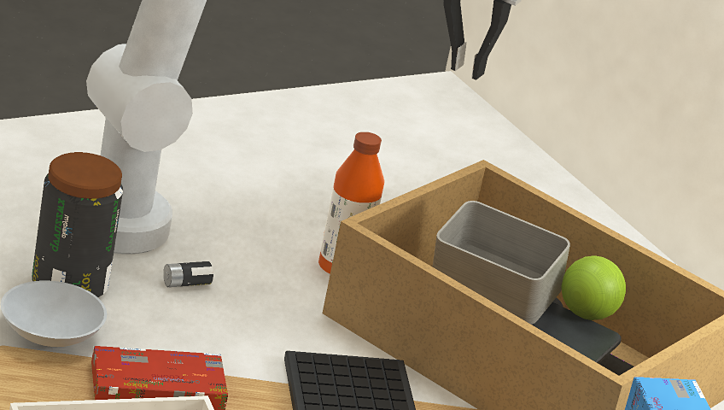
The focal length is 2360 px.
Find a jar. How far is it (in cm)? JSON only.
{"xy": [78, 221], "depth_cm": 249.3}
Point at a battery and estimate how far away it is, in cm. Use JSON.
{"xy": [188, 274], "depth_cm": 260.5}
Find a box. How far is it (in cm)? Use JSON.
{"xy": [157, 374], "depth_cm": 241.6}
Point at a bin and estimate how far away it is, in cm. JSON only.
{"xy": [503, 259], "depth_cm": 264.6}
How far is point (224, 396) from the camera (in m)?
2.409
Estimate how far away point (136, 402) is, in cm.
234.1
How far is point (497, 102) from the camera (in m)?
3.145
